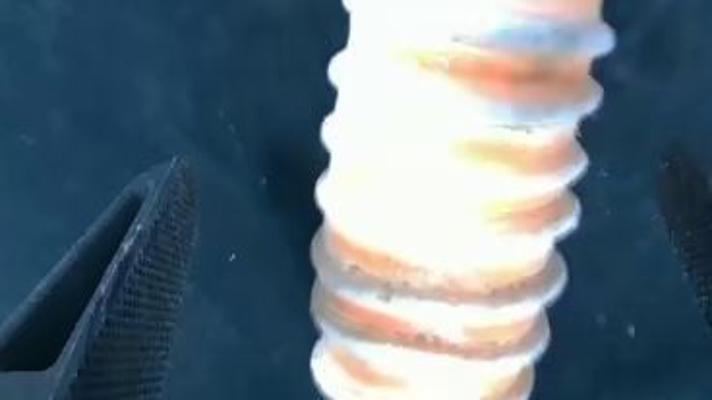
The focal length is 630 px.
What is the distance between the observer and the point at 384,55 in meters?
0.12

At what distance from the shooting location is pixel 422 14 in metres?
0.12

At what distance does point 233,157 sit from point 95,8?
4.8 centimetres

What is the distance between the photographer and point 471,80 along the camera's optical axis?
12.2 centimetres

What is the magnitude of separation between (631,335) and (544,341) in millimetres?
60

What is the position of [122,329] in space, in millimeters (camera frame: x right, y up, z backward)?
(-33, -18, -89)

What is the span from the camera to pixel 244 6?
0.15 m

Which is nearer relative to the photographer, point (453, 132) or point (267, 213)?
point (453, 132)

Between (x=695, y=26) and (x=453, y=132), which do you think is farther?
(x=695, y=26)

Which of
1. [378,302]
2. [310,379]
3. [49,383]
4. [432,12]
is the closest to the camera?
[49,383]

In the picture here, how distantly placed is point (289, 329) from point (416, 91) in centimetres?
9.7

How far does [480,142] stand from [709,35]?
0.263 ft

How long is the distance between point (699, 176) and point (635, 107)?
0.223 ft

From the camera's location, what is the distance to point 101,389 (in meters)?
0.08

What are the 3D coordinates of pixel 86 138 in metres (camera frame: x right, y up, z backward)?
(-0.068, 0.016, -0.160)

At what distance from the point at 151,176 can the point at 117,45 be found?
0.181 feet

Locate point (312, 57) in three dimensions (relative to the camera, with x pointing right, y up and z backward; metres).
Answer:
(-0.011, 0.036, -0.155)

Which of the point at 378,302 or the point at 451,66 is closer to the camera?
the point at 451,66

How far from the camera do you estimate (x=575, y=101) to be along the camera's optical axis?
0.13 metres

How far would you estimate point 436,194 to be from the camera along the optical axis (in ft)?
0.43

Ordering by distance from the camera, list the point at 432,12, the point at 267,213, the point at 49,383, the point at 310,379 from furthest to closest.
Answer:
the point at 310,379 → the point at 267,213 → the point at 432,12 → the point at 49,383

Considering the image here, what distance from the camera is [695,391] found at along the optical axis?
216 millimetres

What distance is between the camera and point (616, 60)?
16.1 cm
